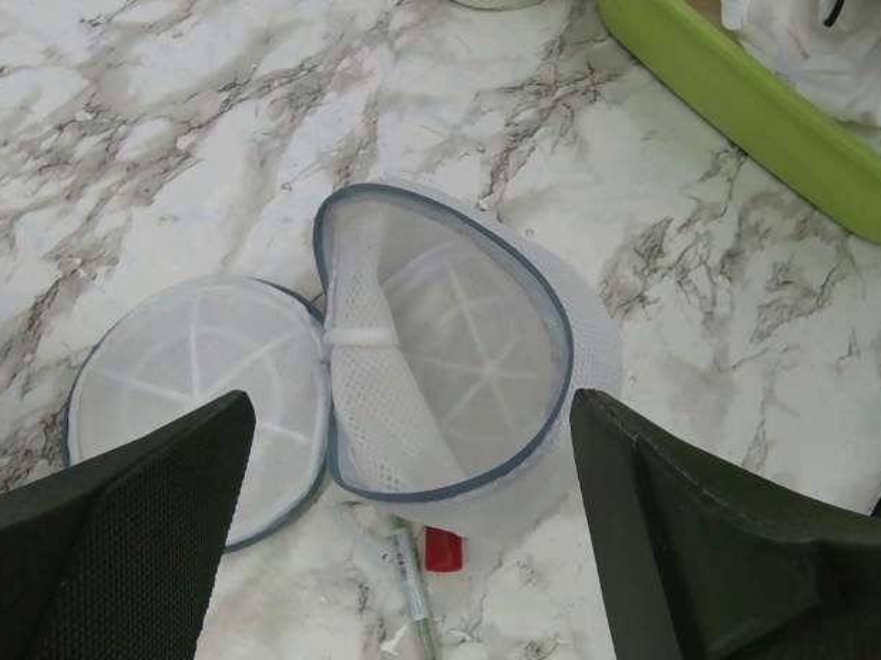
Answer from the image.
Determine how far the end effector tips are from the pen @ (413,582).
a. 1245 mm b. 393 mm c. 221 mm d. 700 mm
c.
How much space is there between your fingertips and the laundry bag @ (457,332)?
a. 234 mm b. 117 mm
a.
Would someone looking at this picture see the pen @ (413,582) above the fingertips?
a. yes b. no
b.
